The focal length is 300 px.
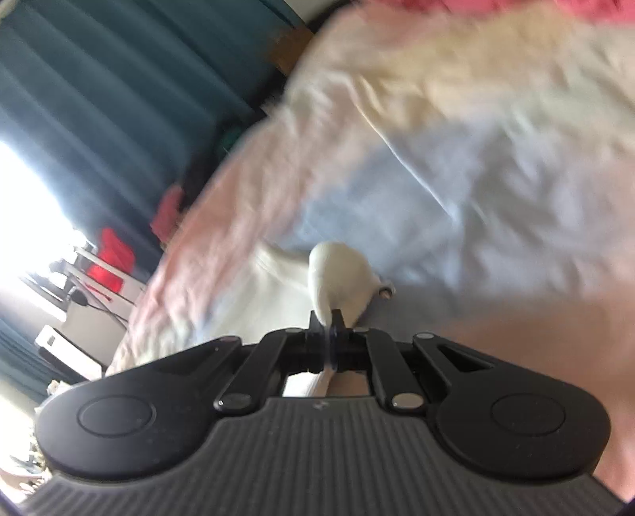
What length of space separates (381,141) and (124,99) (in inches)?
58.91

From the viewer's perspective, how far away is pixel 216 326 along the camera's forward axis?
32.8 centimetres

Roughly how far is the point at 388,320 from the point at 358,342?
4.46 inches

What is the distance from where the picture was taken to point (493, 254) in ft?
0.556

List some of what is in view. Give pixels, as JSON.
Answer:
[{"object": "cream garment", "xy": [337, 269]}]

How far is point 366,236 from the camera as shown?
0.850ft

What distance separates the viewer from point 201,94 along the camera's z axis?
1306 millimetres

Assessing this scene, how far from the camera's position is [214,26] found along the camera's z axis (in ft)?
3.883

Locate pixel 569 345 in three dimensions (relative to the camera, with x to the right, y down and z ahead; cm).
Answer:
(13.0, 5.1, 10.9)

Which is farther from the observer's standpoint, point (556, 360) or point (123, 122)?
point (123, 122)

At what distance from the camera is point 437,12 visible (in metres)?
0.405

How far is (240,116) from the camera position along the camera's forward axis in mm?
1193

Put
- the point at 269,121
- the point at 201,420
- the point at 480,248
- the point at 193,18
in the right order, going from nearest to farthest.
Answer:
the point at 201,420
the point at 480,248
the point at 269,121
the point at 193,18

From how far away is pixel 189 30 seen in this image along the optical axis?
1.128 m

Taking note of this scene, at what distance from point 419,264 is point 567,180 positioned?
13.2cm

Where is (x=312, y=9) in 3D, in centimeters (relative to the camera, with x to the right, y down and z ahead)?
(-6.8, -139.0, 129.0)

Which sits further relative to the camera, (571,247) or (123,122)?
(123,122)

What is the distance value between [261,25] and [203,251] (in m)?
1.548
